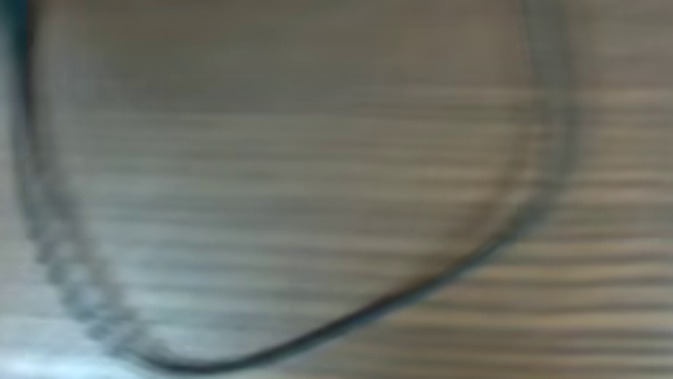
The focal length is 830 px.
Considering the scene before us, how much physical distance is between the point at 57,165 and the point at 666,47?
20.5cm

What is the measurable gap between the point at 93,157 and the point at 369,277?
0.104 meters

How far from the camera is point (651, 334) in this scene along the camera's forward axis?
27.6cm

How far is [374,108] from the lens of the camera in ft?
0.883

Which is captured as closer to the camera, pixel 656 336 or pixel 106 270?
pixel 656 336

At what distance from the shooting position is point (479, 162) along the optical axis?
0.269 metres

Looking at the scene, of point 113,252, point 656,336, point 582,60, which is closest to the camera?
point 582,60

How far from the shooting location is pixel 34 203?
0.976 feet

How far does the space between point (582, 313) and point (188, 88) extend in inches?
5.98

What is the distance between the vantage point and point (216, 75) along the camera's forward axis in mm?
275

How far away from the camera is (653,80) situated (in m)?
0.253

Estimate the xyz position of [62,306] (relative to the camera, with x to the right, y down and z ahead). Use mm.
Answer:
(-101, 43, 307)

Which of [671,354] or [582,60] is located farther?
[671,354]

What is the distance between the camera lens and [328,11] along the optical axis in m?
0.263

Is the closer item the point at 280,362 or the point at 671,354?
the point at 671,354

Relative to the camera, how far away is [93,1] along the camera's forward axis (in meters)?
0.274

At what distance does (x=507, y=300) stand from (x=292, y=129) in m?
0.093

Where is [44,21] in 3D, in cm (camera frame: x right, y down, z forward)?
(-9.7, -5.6, 27.9)

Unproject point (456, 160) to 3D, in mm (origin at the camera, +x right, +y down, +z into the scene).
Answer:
(39, -9, 270)

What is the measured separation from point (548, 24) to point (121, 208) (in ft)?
0.514

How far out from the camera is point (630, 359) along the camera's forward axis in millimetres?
279

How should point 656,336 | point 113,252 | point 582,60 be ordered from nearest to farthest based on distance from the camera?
point 582,60, point 656,336, point 113,252

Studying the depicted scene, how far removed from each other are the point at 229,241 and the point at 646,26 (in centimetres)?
15.2
